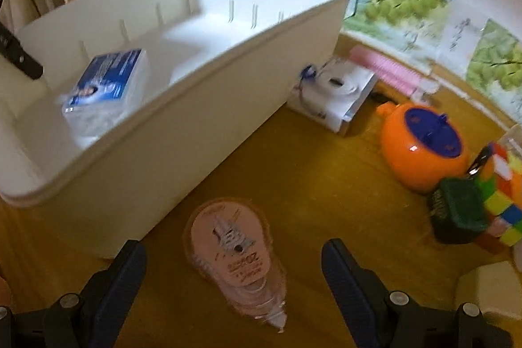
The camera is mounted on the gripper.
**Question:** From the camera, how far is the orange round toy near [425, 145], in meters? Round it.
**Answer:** The orange round toy near [425, 145] sits about 0.16 m away.

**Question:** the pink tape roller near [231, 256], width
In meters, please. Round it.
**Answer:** About 0.04 m, judging by the image.

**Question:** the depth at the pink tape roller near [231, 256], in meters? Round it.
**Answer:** I'd say 0.15 m.

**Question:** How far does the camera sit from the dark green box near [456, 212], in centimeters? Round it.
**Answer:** About 12 cm from the camera.

